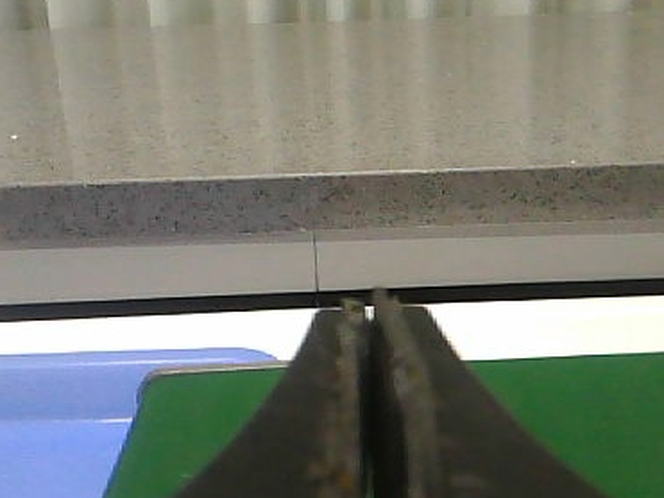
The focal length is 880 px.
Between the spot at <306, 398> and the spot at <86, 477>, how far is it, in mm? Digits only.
395
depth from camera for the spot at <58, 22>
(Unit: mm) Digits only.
1098
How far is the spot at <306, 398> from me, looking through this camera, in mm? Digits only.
93
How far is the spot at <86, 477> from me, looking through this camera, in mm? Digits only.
457
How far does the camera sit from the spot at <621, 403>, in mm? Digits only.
364
